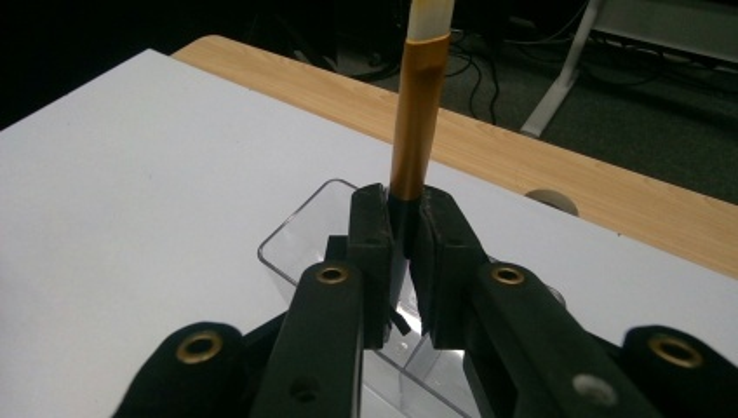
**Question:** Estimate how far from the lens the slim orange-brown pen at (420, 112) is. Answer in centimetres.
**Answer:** Roughly 8.0 cm

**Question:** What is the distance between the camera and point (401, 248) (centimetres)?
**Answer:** Roughly 10.2 cm

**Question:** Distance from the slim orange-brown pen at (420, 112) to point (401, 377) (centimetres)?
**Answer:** Roughly 12.1 cm

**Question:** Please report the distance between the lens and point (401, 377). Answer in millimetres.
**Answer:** Roughly 159 mm

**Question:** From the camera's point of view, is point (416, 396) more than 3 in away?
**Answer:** Yes

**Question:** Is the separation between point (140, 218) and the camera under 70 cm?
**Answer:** Yes

